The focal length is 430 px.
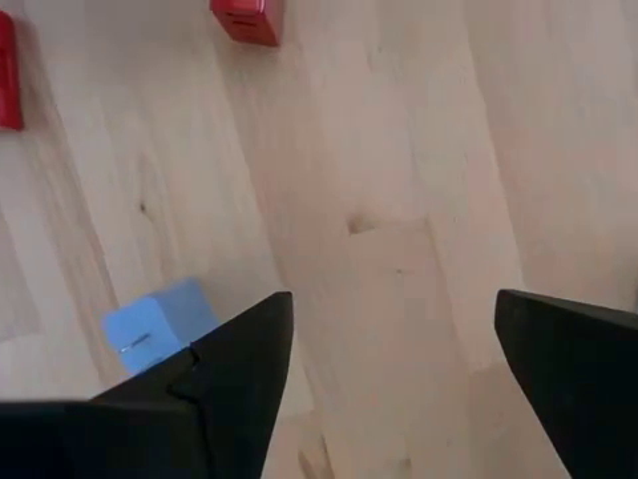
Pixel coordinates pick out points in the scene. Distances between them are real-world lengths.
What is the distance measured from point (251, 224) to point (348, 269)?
0.062 meters

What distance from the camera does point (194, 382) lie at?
64 mm

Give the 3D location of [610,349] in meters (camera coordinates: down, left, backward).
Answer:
(0.017, -0.046, -0.064)

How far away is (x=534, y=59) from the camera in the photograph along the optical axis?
24.0 centimetres

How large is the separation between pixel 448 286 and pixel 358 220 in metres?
0.067

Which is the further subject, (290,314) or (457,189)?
(457,189)

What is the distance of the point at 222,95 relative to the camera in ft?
0.823

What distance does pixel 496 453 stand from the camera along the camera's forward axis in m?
0.259

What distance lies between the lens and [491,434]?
0.259 m

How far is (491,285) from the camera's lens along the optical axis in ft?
0.824

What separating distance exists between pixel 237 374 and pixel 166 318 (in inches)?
5.75

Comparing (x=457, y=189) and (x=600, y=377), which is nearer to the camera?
(x=600, y=377)

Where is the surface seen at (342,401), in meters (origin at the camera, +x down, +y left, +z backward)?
(0.098, -0.015, -0.262)

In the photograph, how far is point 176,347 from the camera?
206 mm

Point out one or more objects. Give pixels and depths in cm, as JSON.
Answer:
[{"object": "light blue block", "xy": [154, 326], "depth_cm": 20.6}]

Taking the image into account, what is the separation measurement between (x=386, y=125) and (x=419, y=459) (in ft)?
0.670

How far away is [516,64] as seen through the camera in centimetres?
24.0
